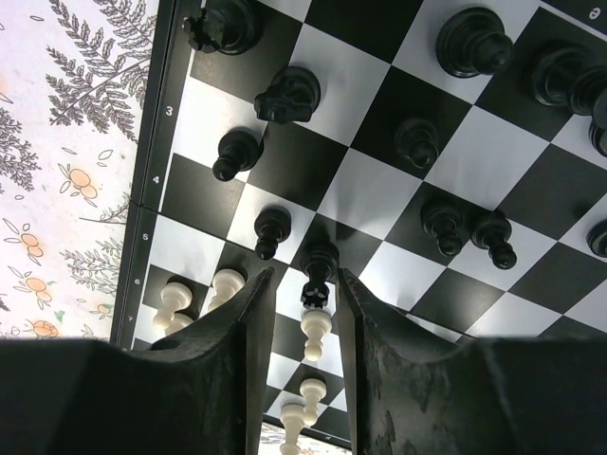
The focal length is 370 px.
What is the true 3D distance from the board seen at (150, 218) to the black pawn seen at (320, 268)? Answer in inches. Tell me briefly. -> Close to 3.2 inches.
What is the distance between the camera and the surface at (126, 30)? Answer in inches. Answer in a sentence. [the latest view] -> It's about 5.6 inches away.
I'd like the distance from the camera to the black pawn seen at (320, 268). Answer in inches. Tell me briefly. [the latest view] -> 6.3 inches, roughly.
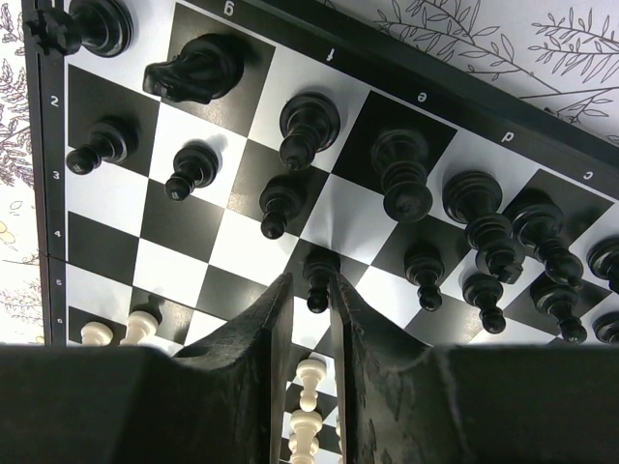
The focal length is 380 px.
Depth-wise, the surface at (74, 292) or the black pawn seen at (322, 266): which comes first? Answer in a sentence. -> The black pawn seen at (322, 266) is closer.
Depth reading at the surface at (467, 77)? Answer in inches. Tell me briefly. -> About 4.5 inches from the camera.
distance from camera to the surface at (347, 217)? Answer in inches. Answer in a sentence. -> I'd say 5.7 inches.
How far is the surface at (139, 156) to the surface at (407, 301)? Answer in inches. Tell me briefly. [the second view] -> ~4.9 inches
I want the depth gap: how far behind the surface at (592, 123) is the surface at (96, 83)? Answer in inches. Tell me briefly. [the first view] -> by 1.2 inches
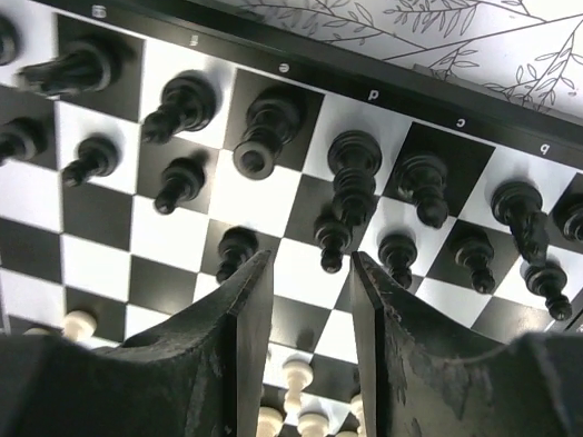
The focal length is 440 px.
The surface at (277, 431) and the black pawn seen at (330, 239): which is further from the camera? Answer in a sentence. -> The surface at (277, 431), it's more distant.
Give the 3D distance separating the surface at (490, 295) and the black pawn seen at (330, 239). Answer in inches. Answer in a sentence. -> It's about 3.0 inches.
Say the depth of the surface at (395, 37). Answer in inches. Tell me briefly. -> Estimated at 5.9 inches.
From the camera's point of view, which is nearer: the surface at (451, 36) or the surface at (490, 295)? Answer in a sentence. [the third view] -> The surface at (451, 36) is nearer the lens.
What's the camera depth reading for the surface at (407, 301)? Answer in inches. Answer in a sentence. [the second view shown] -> It's about 6.6 inches away.
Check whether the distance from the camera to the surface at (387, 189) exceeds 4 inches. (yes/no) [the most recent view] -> Yes.
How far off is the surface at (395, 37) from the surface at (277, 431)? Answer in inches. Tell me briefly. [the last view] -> Straight line: 8.3 inches.
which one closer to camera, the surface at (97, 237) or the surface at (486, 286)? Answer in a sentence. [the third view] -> The surface at (486, 286) sits closer.
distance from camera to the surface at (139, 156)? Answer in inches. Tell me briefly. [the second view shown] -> Roughly 5.5 inches from the viewpoint.
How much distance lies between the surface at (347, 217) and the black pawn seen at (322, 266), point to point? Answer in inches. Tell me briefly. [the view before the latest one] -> Just about 0.9 inches.
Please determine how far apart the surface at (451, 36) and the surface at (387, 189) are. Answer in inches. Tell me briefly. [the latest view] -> Roughly 2.3 inches.
